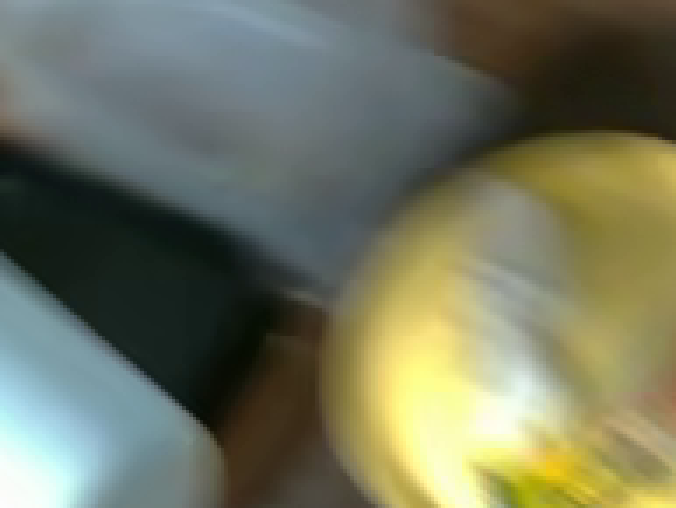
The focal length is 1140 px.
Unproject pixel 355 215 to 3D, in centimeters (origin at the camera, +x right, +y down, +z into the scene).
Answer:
(0.6, -1.8, 53.6)

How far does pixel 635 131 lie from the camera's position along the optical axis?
0.507 meters

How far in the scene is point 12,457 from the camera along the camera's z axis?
15.1cm

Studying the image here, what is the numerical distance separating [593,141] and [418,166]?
0.269ft

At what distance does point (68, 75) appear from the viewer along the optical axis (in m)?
0.699

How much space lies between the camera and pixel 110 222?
614 millimetres

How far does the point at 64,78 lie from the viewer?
0.698 meters

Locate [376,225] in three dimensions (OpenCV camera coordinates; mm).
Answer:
(16, -13, 532)

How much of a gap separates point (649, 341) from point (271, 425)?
0.530 ft

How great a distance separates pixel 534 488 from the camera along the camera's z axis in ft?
1.394

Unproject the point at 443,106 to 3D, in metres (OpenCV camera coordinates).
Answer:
(0.048, -0.071, 0.553)

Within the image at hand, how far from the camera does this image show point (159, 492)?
17.2 centimetres

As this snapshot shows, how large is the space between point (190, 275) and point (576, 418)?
0.215 m

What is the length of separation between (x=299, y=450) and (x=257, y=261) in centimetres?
9.4

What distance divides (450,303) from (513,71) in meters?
0.133

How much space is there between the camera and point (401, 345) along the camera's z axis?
48.8cm

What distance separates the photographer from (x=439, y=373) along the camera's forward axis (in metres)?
0.477
